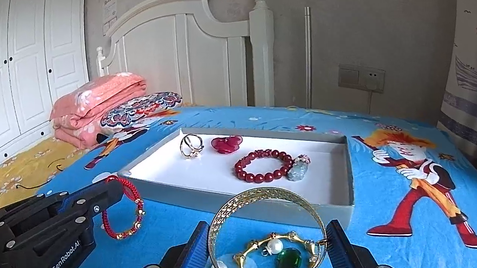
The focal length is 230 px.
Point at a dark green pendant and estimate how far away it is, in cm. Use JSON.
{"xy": [289, 259], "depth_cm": 18.2}
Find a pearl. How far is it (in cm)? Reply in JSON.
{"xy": [274, 247], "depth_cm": 19.2}
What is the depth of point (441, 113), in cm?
49.7
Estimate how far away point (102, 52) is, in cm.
136.9
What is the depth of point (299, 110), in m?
0.548
